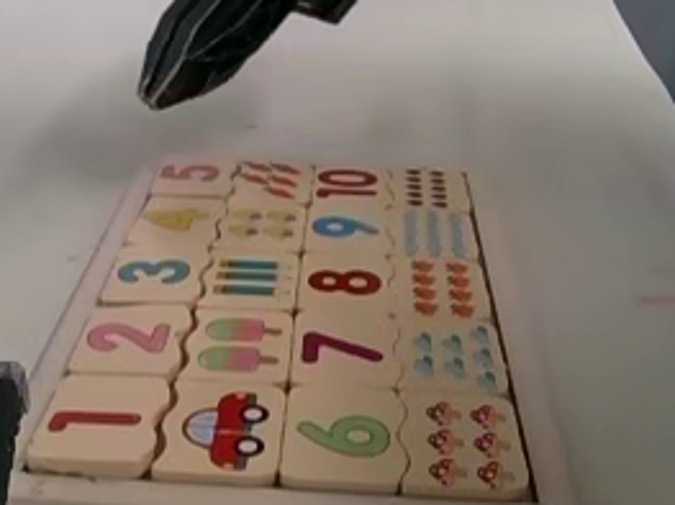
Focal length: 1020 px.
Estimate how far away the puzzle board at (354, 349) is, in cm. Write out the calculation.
Physical size ≈ 12.9 cm
Endpoints: (54, 336), (536, 357)
Size in the image = √((536 − 54)² + (357 − 336)²) = 482 px
Depth = focal length × physical size / size in the image = 1020 × 12.9 / 482 = 27.3 cm
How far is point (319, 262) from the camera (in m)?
0.310
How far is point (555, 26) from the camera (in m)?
0.575
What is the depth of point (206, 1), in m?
0.364
